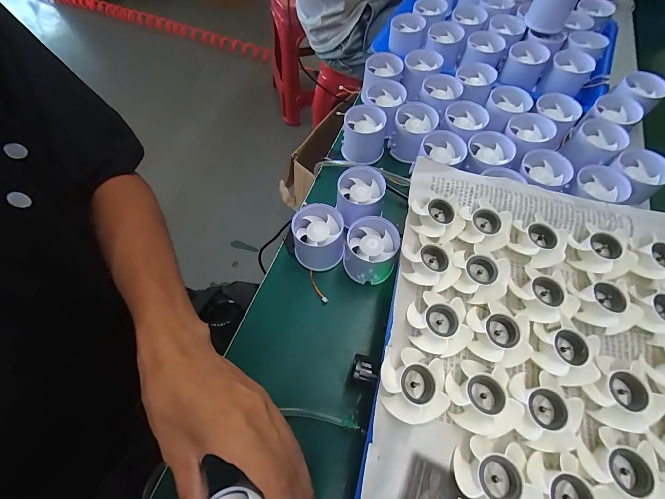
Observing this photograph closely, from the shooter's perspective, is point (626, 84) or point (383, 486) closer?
point (383, 486)

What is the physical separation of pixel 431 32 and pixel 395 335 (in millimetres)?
475

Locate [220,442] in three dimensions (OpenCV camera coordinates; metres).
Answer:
(-0.068, 0.117, 0.197)

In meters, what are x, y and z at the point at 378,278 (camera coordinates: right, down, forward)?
(0.049, 0.031, 0.341)

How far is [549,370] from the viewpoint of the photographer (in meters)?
0.21

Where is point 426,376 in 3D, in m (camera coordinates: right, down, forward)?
(0.059, 0.080, 0.206)

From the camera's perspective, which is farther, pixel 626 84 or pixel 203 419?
pixel 626 84

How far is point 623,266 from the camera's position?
9.57 inches

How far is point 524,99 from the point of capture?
409mm

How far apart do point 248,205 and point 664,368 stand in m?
2.18

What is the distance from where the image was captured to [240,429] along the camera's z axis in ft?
0.65

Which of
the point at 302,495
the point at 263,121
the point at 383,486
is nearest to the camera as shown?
the point at 383,486

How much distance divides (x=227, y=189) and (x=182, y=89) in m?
0.64

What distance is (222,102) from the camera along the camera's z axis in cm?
195.5

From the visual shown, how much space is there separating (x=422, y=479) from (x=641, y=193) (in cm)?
36.8

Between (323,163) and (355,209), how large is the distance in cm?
11.4

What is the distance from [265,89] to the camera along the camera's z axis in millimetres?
1821

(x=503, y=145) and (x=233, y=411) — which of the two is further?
(x=503, y=145)

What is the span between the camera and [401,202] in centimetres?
39.1

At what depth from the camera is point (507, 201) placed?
28.3 centimetres

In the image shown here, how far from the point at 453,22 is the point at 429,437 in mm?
560

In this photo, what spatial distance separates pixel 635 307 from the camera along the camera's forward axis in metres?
0.23

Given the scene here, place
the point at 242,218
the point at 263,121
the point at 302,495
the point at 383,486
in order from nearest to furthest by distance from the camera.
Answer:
1. the point at 383,486
2. the point at 302,495
3. the point at 263,121
4. the point at 242,218
